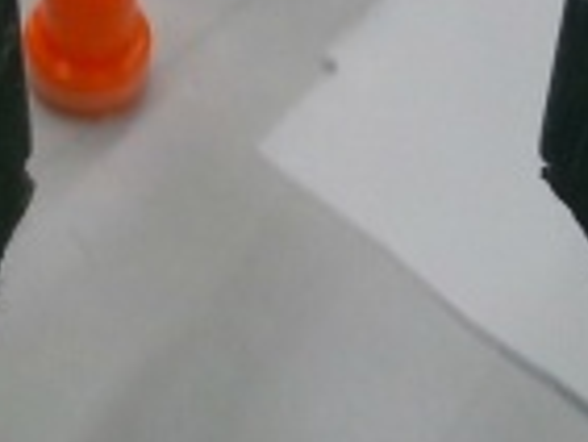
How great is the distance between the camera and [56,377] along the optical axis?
0.158 meters

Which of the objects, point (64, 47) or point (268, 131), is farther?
point (268, 131)

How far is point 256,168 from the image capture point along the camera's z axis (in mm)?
188

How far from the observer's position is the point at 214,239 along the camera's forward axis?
178 millimetres

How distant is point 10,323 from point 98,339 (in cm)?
1.6

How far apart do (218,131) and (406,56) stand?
51 millimetres

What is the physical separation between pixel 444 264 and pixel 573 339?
28 mm

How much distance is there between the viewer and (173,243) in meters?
0.176

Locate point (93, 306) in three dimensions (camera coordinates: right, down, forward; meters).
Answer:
(-0.037, 0.015, 0.166)

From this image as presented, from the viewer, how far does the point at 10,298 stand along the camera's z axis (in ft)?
0.536

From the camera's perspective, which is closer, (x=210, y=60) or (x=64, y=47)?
(x=64, y=47)

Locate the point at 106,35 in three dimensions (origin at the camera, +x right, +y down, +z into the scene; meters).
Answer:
(-0.037, -0.036, 0.172)

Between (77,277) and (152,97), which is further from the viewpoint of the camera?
(152,97)

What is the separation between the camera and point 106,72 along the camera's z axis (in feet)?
0.580

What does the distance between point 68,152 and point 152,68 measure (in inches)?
1.11

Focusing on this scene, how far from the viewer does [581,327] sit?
7.30 inches

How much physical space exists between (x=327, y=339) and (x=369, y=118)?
0.053m

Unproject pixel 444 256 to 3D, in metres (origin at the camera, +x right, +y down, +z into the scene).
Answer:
(0.030, 0.007, 0.187)

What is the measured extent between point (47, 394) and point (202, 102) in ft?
0.229

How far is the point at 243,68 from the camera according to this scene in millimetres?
200

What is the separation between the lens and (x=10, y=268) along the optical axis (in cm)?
16.6
